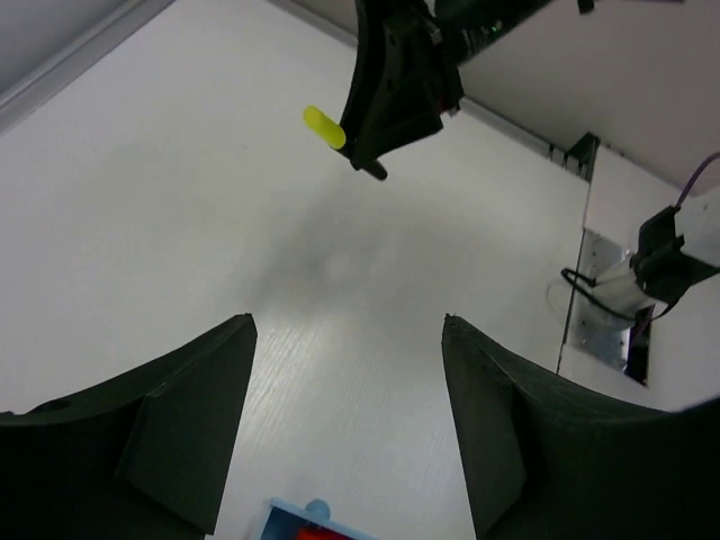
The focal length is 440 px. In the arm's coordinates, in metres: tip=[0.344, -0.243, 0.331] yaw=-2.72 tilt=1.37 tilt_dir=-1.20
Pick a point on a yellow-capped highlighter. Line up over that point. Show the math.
Yellow-capped highlighter: at (316, 118)
Going straight down, the gripper lands at: (283, 443)
Gap right in the picture ≈ -0.004 m
Gap up in the picture ≈ 0.207 m
Picture right, in the arm's axes = (cos(yaw), sin(yaw)) = (cos(-2.72), sin(-2.72)) = (-0.912, -0.409)
Picture up, in the arm's axes = (-sin(yaw), cos(yaw)) = (0.409, -0.912)
Move = gap right · picture right + gap up · picture up = -0.004 · (-0.912, -0.409) + 0.207 · (0.409, -0.912) = (0.088, -0.187) m
Goal = tip + move = (0.344, -0.243) + (0.088, -0.187) = (0.432, -0.430) m
Length of the move = √(0.088² + (-0.187)²) = 0.207 m
Lined up before the move (within 0.02 m)? 0.207 ≥ 0.02, so no
